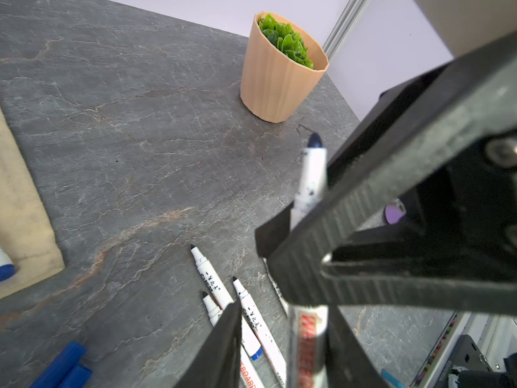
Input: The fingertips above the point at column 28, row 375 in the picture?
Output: Yes
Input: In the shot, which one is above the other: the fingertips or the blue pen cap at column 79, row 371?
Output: The fingertips
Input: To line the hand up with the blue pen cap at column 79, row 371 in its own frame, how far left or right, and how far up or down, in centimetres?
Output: Left by 14.1 centimetres, down by 9.2 centimetres
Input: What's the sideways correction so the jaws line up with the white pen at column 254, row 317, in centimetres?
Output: Left by 2.2 centimetres
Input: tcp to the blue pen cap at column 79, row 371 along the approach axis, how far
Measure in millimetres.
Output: 27 millimetres
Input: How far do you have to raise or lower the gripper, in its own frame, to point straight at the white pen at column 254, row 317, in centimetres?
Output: Down by 12.4 centimetres
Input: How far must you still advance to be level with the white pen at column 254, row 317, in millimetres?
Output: 87 millimetres
